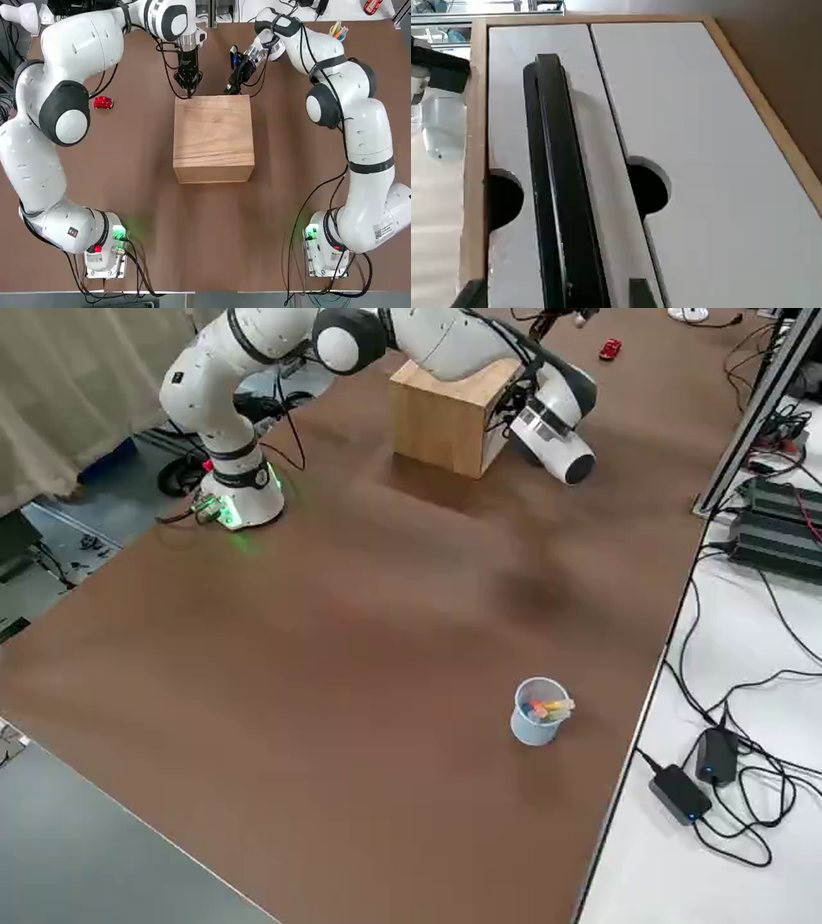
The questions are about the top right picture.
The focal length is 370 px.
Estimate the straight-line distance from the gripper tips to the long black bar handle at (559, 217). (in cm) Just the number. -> 3.1
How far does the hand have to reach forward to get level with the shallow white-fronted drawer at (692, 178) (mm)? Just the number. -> 62
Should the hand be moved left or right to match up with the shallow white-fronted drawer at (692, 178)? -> right
